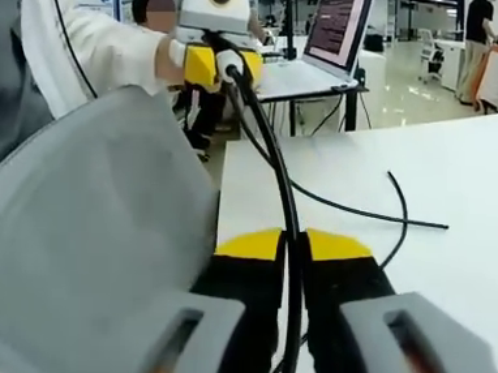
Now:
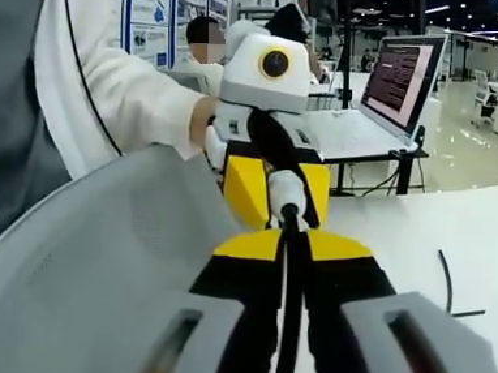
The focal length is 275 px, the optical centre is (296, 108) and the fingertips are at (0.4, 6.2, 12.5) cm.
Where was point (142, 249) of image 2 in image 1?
[119, 183]
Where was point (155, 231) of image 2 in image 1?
[128, 168]
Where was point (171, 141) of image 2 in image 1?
[139, 79]
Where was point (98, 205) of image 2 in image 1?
[78, 142]
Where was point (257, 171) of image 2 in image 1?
[208, 54]
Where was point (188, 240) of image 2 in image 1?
[157, 176]
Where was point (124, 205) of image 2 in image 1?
[100, 143]
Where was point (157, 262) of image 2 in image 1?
[132, 201]
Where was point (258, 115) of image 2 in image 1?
[210, 35]
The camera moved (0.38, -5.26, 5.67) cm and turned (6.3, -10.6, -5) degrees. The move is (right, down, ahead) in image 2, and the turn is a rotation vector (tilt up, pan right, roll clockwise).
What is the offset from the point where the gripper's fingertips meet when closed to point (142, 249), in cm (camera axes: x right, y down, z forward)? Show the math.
In image 1: (119, 183)
Lens distortion: too large to triangulate
Depth by eye: about 23.5 cm
Right of the camera: about -16.7 cm
Down from the camera: about 15.4 cm
Offset = (right, down, depth) - fingertips = (-16.7, 15.4, 23.5) - (0.4, 6.2, 12.5) = (-17.1, 9.2, 11.0) cm
Would closing now pinch that exact spot? no
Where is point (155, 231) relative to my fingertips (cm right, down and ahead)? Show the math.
In image 1: (128, 168)
Lens distortion: too large to triangulate
Depth by eye: about 26.3 cm
Right of the camera: about -16.2 cm
Down from the camera: about 14.2 cm
Offset = (right, down, depth) - fingertips = (-16.2, 14.2, 26.3) - (0.4, 6.2, 12.5) = (-16.6, 8.0, 13.8) cm
Would closing now pinch that exact spot? no
